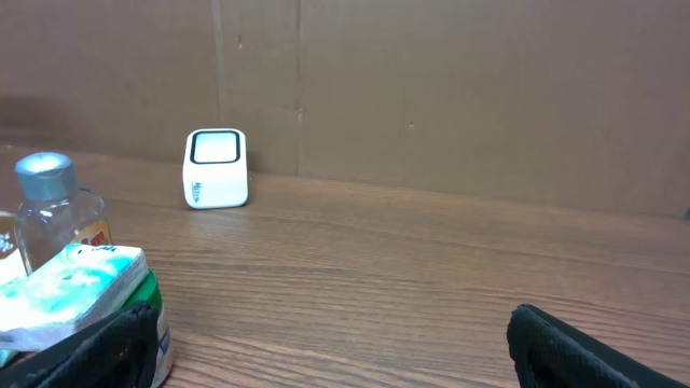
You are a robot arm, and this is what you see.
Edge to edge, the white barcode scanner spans 8.8 centimetres.
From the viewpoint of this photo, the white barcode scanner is 50.7 centimetres away.
